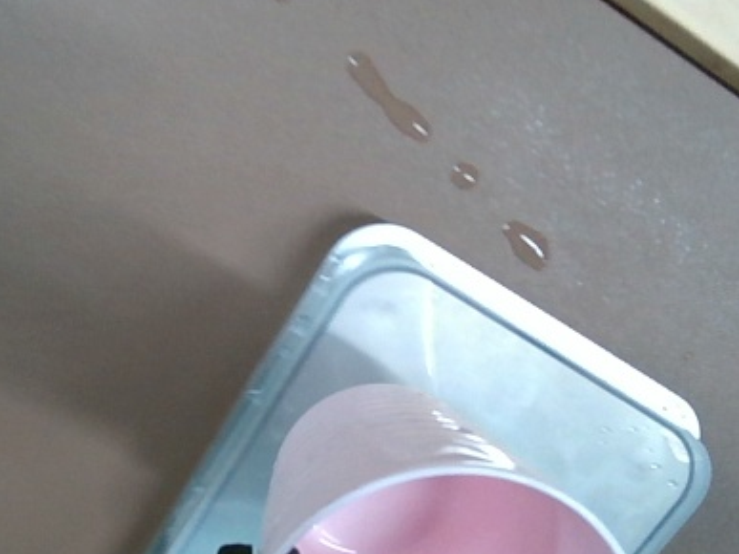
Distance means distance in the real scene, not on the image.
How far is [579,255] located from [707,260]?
0.045m

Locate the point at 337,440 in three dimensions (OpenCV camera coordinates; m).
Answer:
(-0.008, 0.040, 0.177)

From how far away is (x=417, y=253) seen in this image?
0.778 feet

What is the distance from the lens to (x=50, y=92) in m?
0.238

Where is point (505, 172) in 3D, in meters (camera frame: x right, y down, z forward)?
(0.045, -0.034, 0.257)

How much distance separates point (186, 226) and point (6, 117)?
0.223 ft

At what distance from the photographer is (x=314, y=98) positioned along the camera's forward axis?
24.7 cm

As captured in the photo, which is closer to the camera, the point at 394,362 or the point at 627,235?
the point at 394,362

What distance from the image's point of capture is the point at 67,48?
0.775 ft

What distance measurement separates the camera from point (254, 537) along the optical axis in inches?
9.49

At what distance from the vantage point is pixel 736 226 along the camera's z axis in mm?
267

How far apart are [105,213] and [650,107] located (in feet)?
0.606

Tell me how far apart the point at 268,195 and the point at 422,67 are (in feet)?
0.214

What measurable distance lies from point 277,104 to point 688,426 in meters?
0.175

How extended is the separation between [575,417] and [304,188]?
0.382 ft

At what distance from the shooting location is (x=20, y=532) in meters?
0.265

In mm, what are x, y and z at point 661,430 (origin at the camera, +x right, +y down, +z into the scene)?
(94, 50, 245)

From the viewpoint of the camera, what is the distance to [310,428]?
8.15 inches

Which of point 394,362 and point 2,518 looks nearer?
point 394,362

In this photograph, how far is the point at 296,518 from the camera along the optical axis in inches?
5.53

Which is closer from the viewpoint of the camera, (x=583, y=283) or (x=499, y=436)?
(x=499, y=436)
